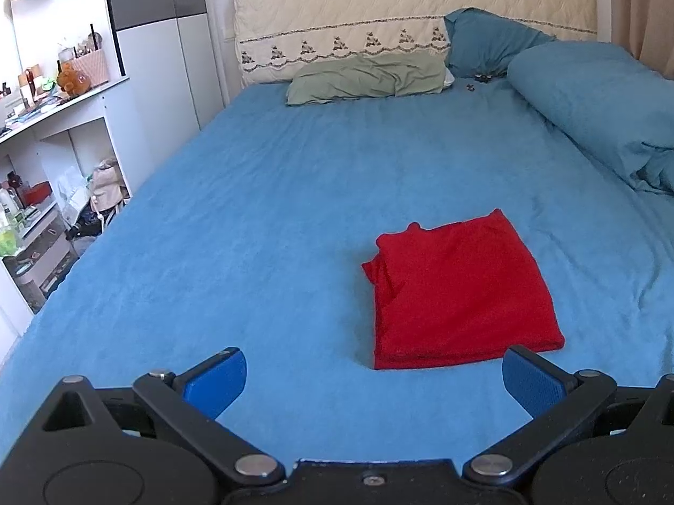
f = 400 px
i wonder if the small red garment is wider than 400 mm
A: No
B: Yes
A: No
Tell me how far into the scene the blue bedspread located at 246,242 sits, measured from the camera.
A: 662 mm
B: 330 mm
A: 662 mm
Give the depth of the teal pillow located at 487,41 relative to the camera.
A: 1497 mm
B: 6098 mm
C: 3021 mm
A: 1497 mm
